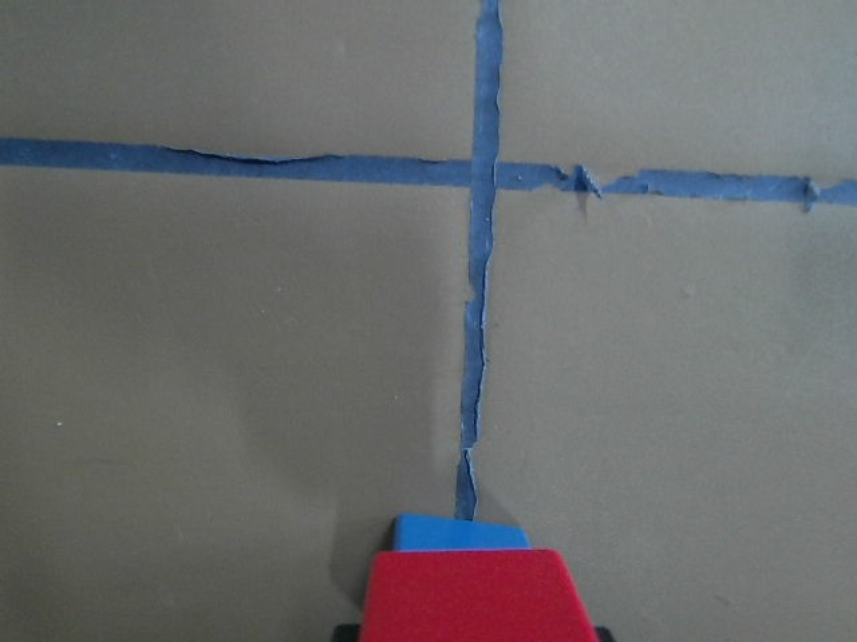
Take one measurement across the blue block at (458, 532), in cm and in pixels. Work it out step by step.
Real span: about 5.1 cm
Endpoints: (393, 532), (524, 532)
Apparent span = 524 - 393 = 131 px
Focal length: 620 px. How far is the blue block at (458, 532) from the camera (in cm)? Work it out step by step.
Distance from the camera = focal length * real span / apparent span = 620 * 5.1 / 131 = 24.1 cm
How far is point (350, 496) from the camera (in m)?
0.241
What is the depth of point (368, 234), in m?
0.232
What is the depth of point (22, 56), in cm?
22.1
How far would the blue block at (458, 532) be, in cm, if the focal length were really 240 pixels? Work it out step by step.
Distance from the camera = focal length * real span / apparent span = 240 * 5.1 / 131 = 9.3 cm
